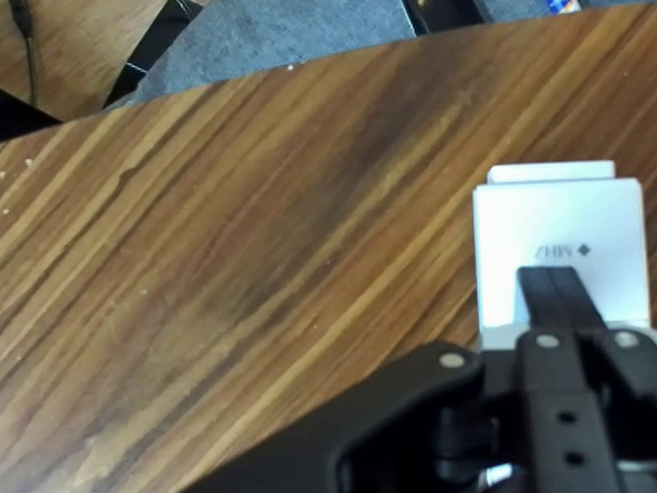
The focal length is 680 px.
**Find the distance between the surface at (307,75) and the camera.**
19.8 centimeters

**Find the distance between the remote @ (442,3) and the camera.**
64.0 centimeters

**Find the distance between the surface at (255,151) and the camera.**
19.8 centimeters

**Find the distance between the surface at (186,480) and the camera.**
19.4 centimeters

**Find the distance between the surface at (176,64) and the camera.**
78.1 centimeters

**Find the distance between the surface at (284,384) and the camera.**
19.2 centimeters

